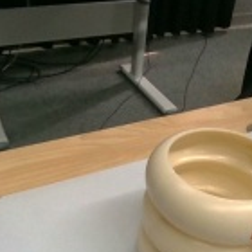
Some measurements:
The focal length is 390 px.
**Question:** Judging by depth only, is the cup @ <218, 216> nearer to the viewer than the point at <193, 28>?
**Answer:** Yes

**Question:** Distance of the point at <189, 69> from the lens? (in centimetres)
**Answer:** 215.0 centimetres

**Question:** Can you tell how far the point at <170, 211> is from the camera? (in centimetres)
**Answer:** 24.4 centimetres

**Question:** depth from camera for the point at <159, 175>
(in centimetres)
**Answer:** 25.4 centimetres

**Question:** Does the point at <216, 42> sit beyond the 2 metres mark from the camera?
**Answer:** Yes

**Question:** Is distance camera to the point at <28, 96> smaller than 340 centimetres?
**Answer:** Yes

